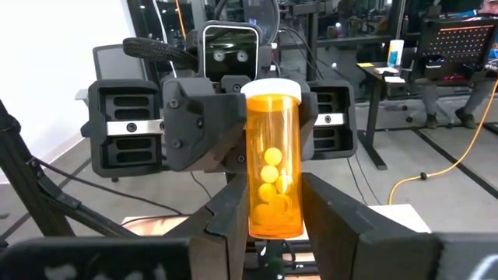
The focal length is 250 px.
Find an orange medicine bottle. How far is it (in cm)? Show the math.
Pixel: (272, 93)
Opposite edges: (270, 78), (273, 238)
Size in the image = √((273 - 270)² + (238 - 78)²) = 160 px
True size ≈ 6.5 cm
Depth = focal length × true size / size in the image = 250 × 6.5 / 160 = 10.2 cm
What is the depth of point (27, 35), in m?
2.202
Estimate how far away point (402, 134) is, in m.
2.731
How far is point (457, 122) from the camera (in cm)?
275.7
